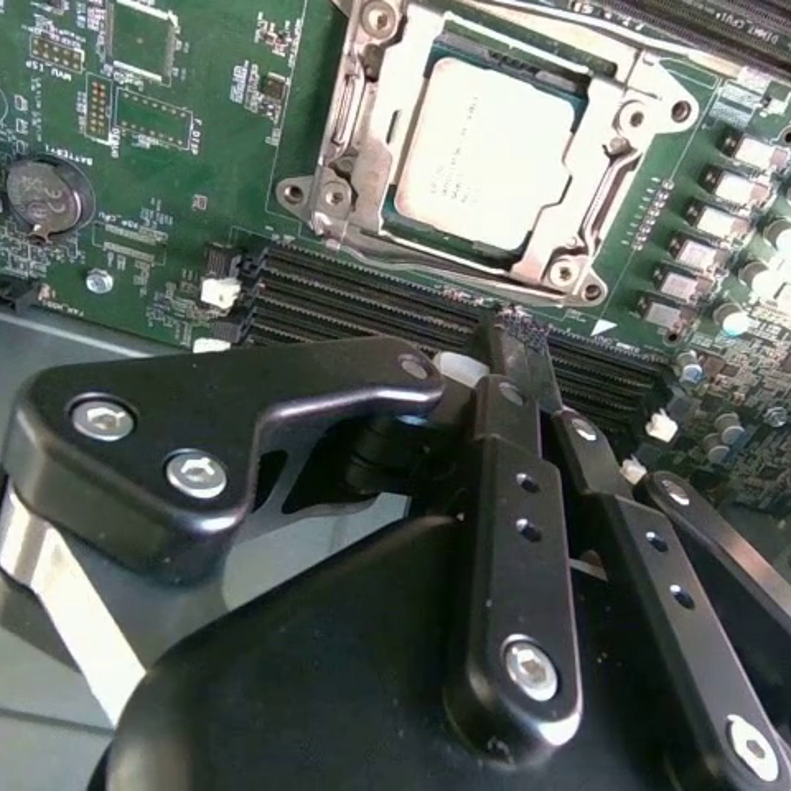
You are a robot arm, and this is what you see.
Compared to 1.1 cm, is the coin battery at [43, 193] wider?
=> Yep
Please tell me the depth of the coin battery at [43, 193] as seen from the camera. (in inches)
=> About 7.1 in
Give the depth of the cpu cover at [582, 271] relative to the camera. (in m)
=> About 0.194 m
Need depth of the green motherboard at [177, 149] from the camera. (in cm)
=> About 18.1 cm
